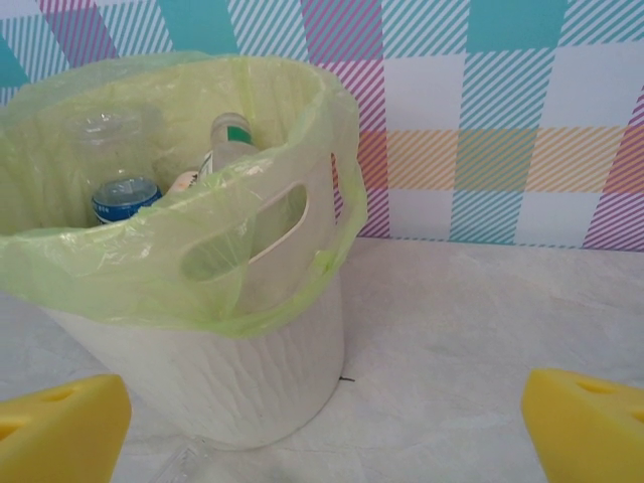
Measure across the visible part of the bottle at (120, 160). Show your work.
True size ≈ 6.6 cm
Edges: (84, 172), (150, 152)
Apparent size = √((150 - 84)² + (172 - 152)²) = 69 px
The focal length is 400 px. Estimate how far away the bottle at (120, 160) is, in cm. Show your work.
Depth = focal length × true size / apparent size = 400 × 6.6 / 69 = 38.3 cm
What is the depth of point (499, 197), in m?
0.522
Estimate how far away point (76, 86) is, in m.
0.351
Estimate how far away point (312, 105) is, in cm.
23.4
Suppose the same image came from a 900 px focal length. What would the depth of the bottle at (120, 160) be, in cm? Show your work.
Depth = focal length × true size / apparent size = 900 × 6.6 / 69 = 86.1 cm
